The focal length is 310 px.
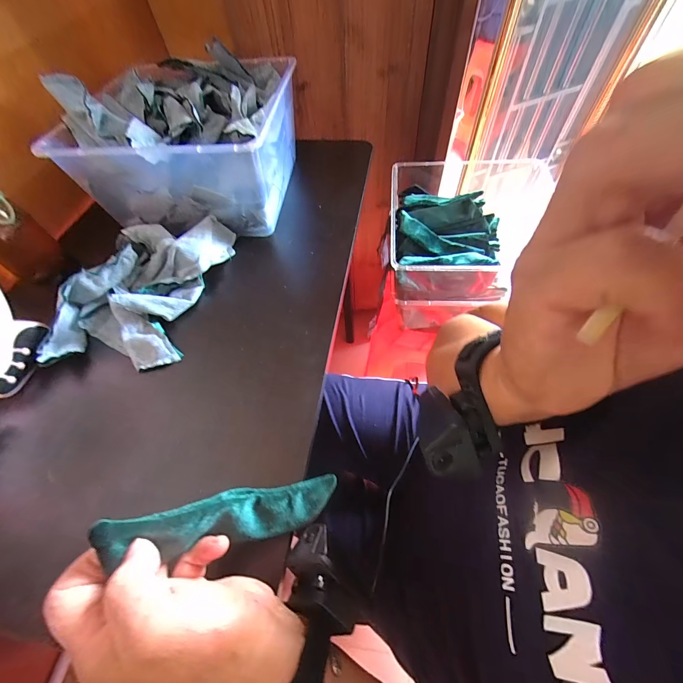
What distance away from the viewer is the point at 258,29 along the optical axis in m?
0.60

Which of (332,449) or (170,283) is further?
(332,449)

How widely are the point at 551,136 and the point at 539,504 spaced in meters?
0.95

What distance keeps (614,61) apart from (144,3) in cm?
102.0

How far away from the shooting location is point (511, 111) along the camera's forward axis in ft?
2.21

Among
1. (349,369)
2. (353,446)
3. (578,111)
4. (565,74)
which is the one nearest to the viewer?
(353,446)

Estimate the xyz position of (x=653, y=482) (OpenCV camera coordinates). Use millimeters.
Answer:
(149, 67, 147)

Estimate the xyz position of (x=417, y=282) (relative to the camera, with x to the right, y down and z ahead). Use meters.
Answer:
(0.140, -0.109, 0.565)

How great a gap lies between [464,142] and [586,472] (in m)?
2.23

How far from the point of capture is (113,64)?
1.968ft

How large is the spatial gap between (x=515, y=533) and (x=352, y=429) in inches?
11.16

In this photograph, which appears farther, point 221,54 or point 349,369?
point 349,369

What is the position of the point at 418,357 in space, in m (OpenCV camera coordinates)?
(0.183, 0.038, 0.728)

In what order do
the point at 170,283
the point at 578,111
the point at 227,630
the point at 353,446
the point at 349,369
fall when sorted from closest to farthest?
the point at 227,630, the point at 170,283, the point at 353,446, the point at 578,111, the point at 349,369

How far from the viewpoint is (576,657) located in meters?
0.14

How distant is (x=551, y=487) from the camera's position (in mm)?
182

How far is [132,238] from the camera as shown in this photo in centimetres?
42.1

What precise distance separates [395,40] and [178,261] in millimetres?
883

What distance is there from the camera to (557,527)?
171mm

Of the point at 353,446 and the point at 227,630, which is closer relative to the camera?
the point at 227,630

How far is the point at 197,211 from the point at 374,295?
88.9 cm

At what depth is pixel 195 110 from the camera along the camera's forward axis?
44.1 centimetres

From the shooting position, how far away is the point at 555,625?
154mm
